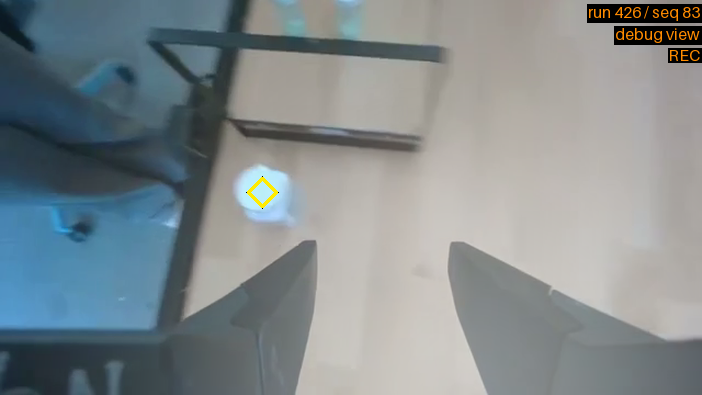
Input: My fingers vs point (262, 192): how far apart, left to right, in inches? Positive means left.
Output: +3.4
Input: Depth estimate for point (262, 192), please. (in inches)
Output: 12.1
